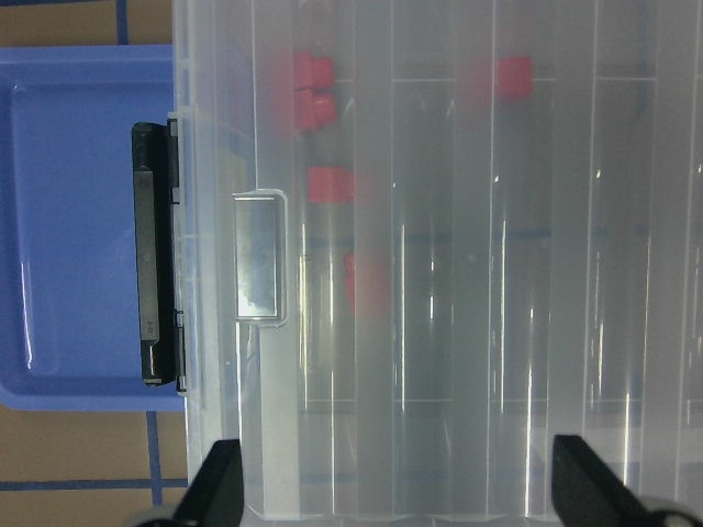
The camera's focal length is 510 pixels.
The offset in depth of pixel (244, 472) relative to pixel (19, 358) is -6.1 in.
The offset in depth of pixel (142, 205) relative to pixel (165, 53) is -4.4 in.
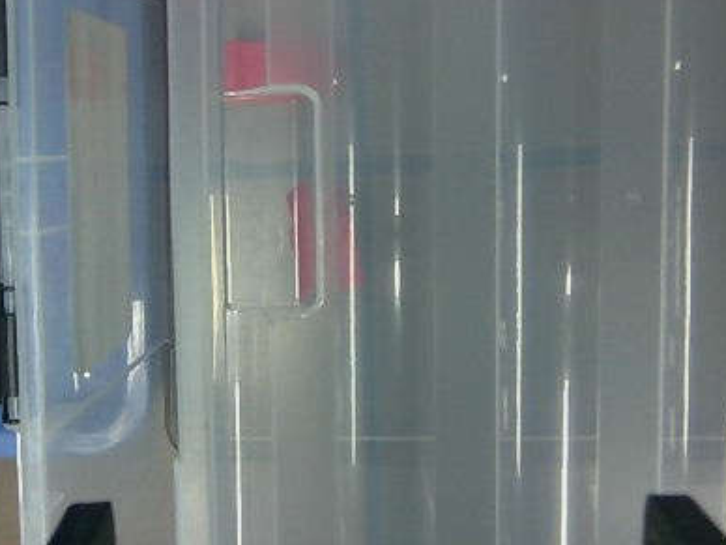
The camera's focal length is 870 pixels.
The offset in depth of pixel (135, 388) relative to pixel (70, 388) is 3.2 in.
